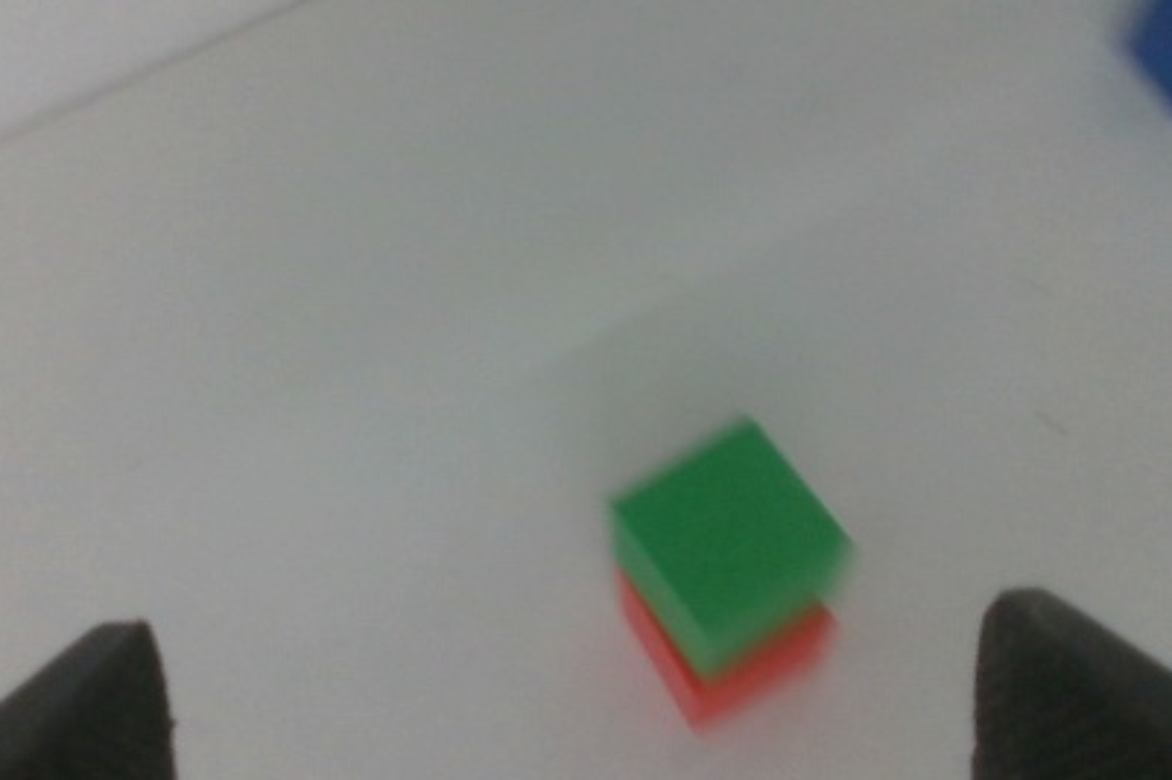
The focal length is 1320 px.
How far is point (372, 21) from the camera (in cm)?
62.2
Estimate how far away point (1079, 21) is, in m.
0.592
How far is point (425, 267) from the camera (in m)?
0.553
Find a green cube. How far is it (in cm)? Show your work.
Pixel: (729, 536)
Opposite edges: (669, 467), (784, 622)
Size in the image = sqrt((784 - 669)**2 + (622 - 467)**2) = 193 px
True size ~ 5.5 cm
Depth = focal length * true size / size in the image = 1320 * 5.5 / 193 = 37.6 cm
